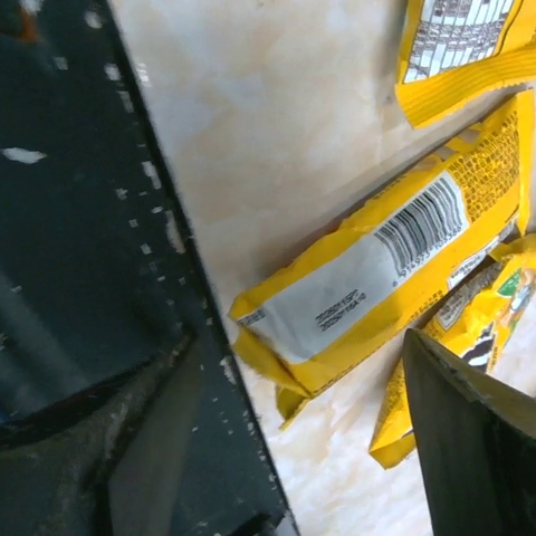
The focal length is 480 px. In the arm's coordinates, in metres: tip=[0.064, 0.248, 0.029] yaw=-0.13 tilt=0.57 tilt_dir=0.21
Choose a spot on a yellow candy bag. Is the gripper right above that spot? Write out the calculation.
Yellow candy bag: pixel (318, 317)
Spot straight below the gripper: (301, 337)
Offset right in the picture ≈ 0.001 m
Offset up in the picture ≈ 0.014 m
Picture right, in the arm's axes = (cos(yaw), sin(yaw)) = (cos(-0.13), sin(-0.13)) = (0.992, -0.130)
Picture up, in the arm's axes = (-sin(yaw), cos(yaw)) = (0.130, 0.992)
Move = offset right × picture right + offset up × picture up = 0.001 × (0.992, -0.130) + 0.014 × (0.130, 0.992) = (0.003, 0.014) m
Goal = tip + move = (0.064, 0.248) + (0.003, 0.014) = (0.067, 0.262) m
Distance to move = √(0.003² + 0.014²) = 0.014 m
Lined up (within 0.02 m)? 0.014 < 0.02, so yes
